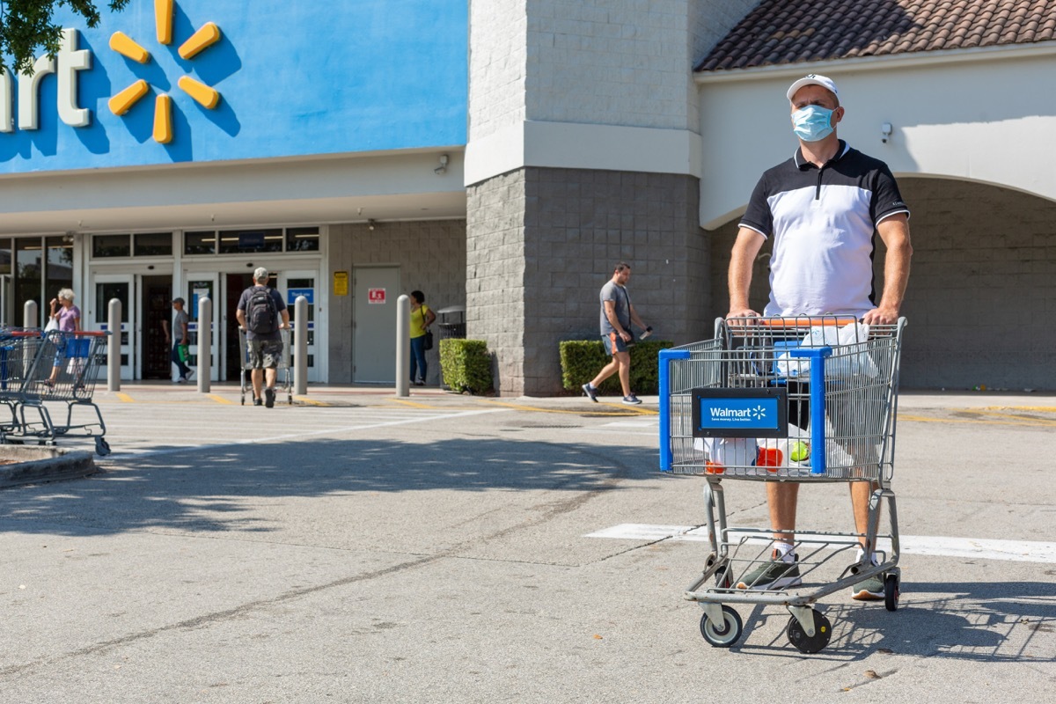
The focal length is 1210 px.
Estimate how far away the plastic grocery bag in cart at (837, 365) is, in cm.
457.0
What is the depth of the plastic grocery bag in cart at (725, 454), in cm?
453.9
